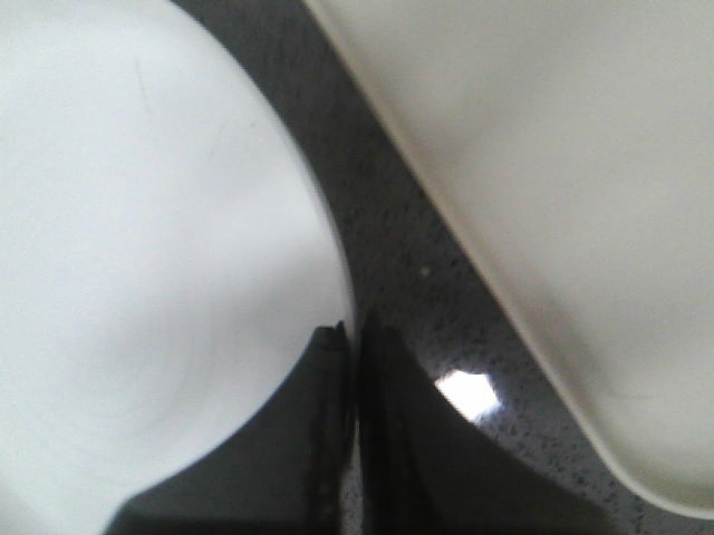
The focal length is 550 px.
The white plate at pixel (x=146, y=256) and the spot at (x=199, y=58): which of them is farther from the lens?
spot at (x=199, y=58)
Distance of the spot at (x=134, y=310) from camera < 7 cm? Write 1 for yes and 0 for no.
0
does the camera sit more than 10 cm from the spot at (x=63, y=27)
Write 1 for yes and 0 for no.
1
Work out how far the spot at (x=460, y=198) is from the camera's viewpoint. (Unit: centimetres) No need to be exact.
18
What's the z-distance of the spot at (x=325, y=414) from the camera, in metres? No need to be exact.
0.08
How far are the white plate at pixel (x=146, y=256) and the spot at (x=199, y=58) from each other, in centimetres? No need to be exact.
9
